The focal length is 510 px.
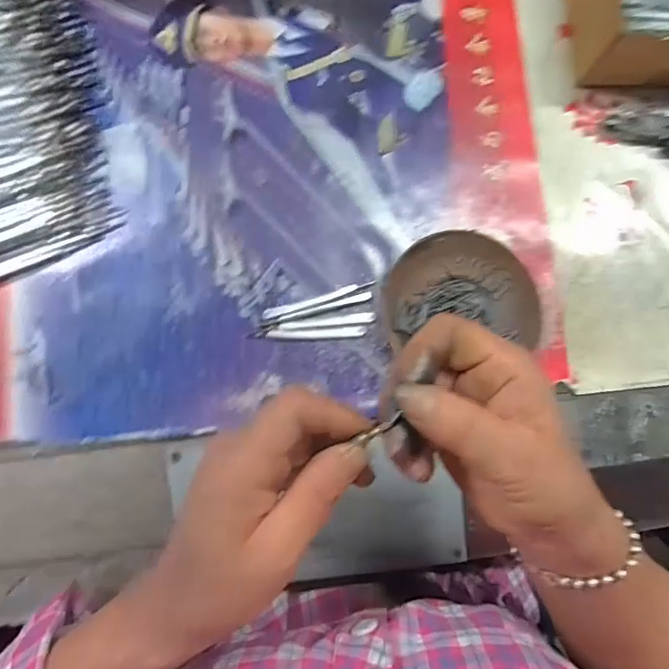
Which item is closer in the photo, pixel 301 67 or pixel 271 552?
pixel 271 552

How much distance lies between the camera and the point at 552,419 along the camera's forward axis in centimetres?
22.7

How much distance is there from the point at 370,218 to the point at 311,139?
0.077 meters

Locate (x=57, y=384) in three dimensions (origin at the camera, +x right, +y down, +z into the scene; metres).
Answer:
(-0.190, 0.033, 0.369)

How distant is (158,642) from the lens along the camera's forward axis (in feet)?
0.750

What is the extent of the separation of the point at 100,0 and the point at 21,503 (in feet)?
1.215

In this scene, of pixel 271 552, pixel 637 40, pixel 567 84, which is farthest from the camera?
pixel 567 84

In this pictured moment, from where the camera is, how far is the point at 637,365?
15.19 inches

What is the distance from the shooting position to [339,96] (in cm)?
39.4

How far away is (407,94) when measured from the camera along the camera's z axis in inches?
15.54

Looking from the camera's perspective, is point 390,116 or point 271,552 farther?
point 390,116

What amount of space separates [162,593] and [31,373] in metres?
0.212

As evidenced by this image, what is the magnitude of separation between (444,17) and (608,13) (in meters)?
0.125

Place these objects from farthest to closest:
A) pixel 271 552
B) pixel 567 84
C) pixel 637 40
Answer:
pixel 567 84
pixel 637 40
pixel 271 552

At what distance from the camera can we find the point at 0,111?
1.172ft

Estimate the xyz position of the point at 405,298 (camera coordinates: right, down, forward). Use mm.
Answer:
(55, -28, 376)

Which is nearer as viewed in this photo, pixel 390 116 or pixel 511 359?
pixel 511 359

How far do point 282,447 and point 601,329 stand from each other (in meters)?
0.288

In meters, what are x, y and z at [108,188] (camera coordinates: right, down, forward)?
(-0.165, -0.110, 0.382)

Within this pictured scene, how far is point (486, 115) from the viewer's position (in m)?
0.398

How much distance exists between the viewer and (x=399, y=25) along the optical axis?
401mm

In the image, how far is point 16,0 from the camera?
14.57 inches

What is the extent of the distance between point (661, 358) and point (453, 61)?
0.954 ft
